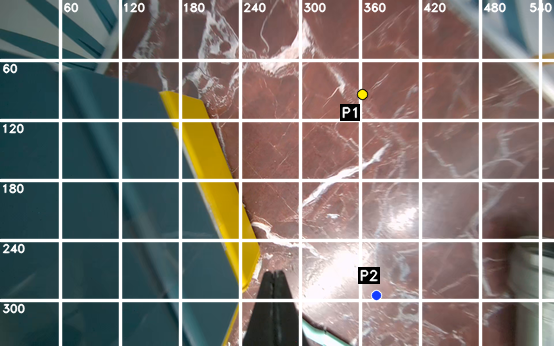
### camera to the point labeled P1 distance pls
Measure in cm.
21.9

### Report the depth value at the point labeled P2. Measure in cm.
25.9

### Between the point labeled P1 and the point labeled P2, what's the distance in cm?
24.3

